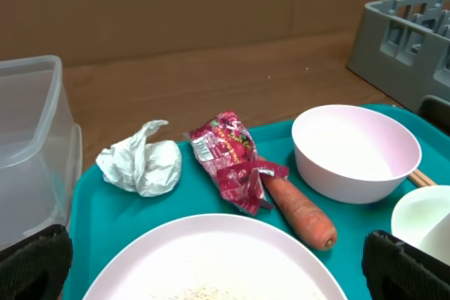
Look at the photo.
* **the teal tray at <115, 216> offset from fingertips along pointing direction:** 0.16 metres
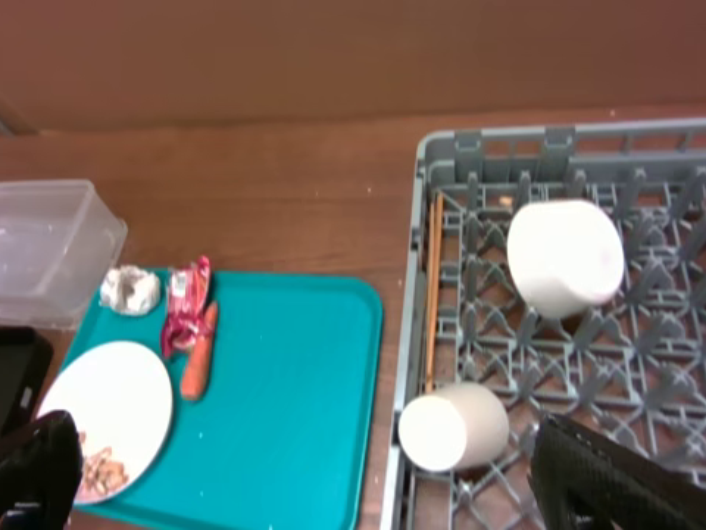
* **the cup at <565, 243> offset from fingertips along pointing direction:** 0.32 metres
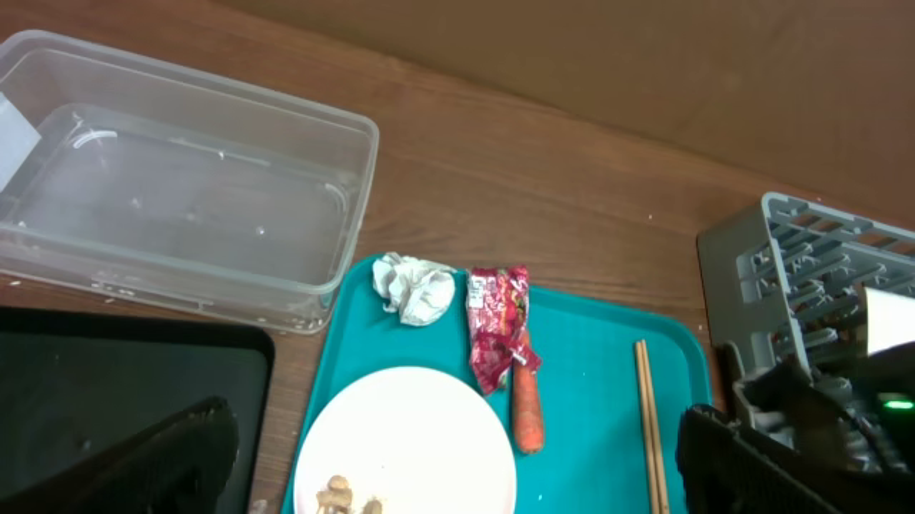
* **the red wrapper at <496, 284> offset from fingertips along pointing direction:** 0.35 metres
